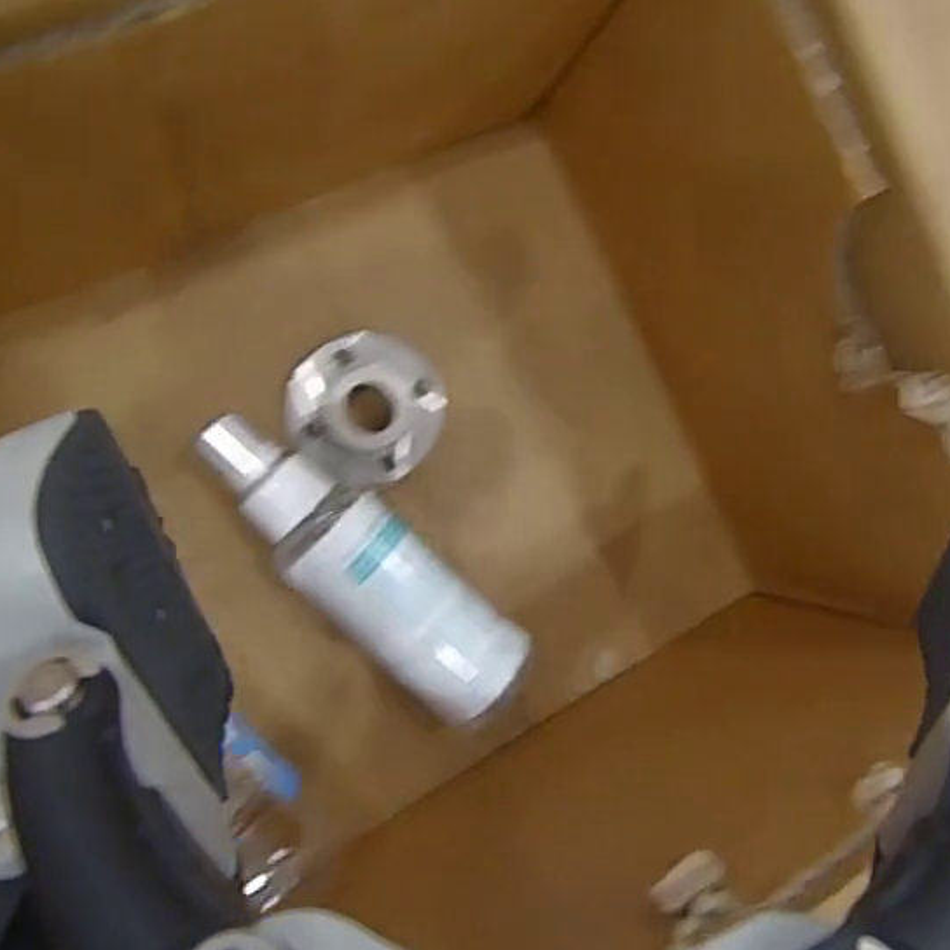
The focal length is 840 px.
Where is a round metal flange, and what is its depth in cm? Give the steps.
Pixel: (367, 404)
Opposite edges: (304, 359), (425, 453)
Size in the image = √((425 − 304)² + (453 − 359)²) = 153 px
Actual size ≈ 5.3 cm
Distance = focal length × actual size / size in the image = 840 × 5.3 / 153 = 29.1 cm
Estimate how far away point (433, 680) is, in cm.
27.5
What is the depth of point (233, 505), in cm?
29.6
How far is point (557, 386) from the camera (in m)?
0.34
